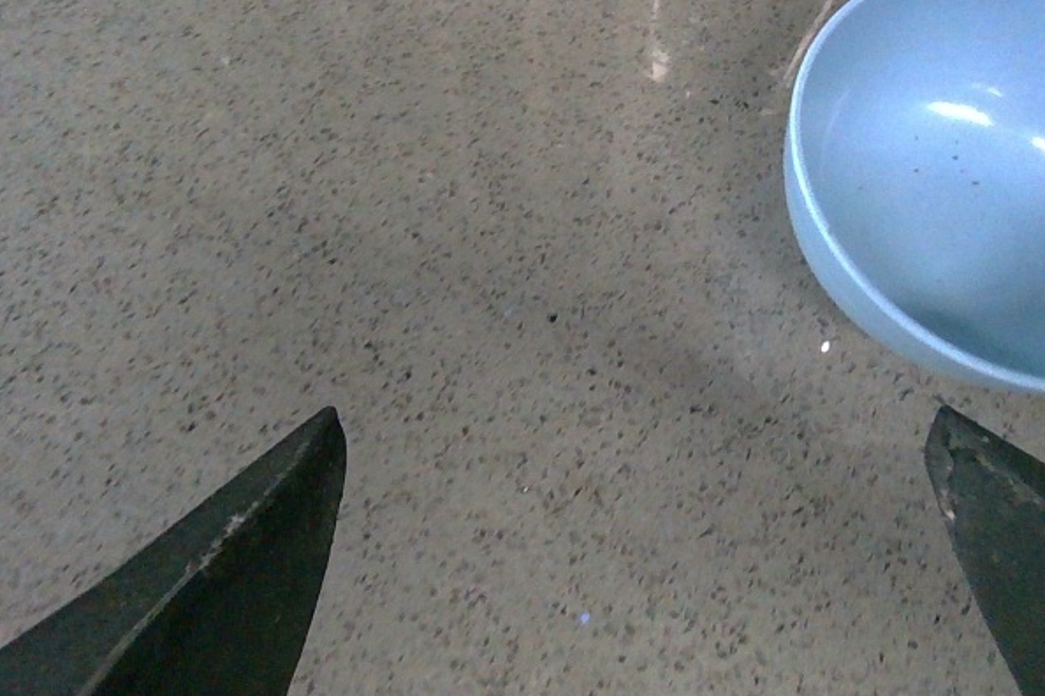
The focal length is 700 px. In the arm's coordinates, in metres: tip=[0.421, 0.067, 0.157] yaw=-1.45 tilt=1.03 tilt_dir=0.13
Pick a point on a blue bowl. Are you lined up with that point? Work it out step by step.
Blue bowl: pixel (954, 155)
Spot straight below the gripper: (588, 550)
Error right in the picture ≈ 0.132 m
Error up in the picture ≈ 0.132 m
Picture right, in the arm's axes = (cos(yaw), sin(yaw)) = (cos(-1.45), sin(-1.45)) = (0.121, -0.993)
Picture up, in the arm's axes = (-sin(yaw), cos(yaw)) = (0.993, 0.121)
Move = error right * picture right + error up * picture up = 0.132 * (0.121, -0.993) + 0.132 * (0.993, 0.121) = (0.147, -0.115) m
Goal = tip + move = (0.421, 0.067) + (0.147, -0.115) = (0.568, -0.048) m
Distance to move = sqrt(0.147^2 + (-0.115)^2) = 0.187 m
Lined up (within 0.02 m)? 0.187 >= 0.02, so no
